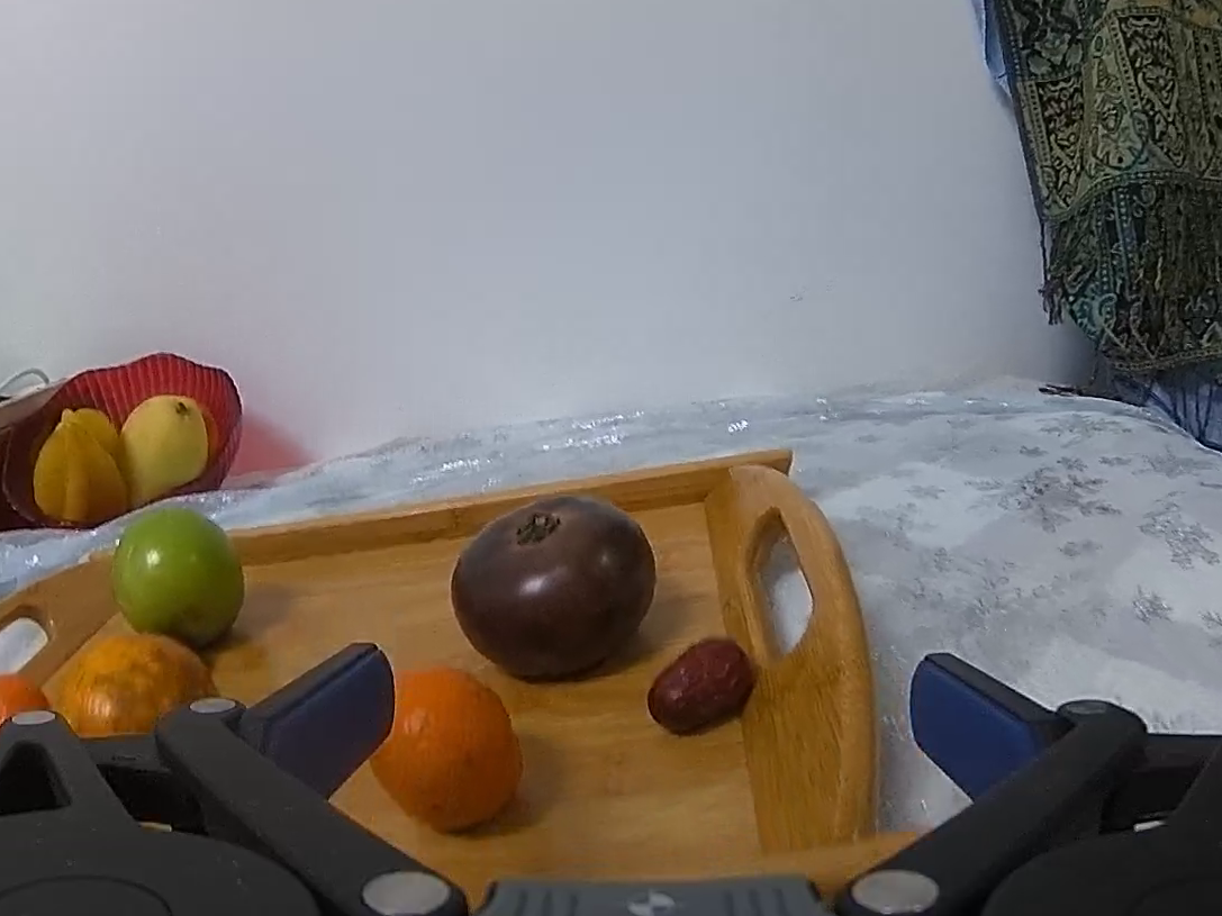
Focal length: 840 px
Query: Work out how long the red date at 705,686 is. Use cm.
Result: 3.1cm
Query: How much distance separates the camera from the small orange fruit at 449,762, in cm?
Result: 18.2cm
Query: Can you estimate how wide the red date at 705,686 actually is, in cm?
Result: 2.1cm
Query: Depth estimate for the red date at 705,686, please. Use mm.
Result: 222mm
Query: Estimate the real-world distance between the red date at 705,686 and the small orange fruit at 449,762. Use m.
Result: 0.074m
